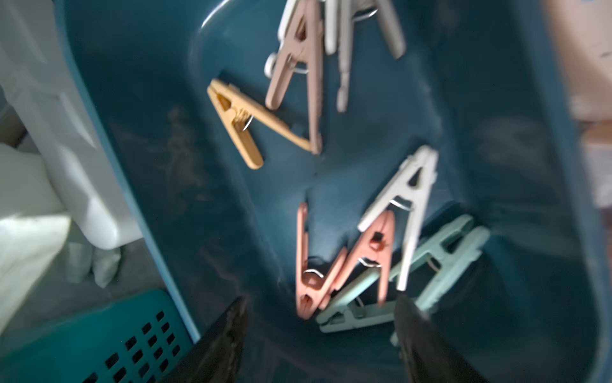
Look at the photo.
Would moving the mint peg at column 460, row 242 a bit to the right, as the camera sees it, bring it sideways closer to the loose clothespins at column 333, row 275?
no

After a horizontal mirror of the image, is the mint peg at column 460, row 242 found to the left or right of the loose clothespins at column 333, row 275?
left

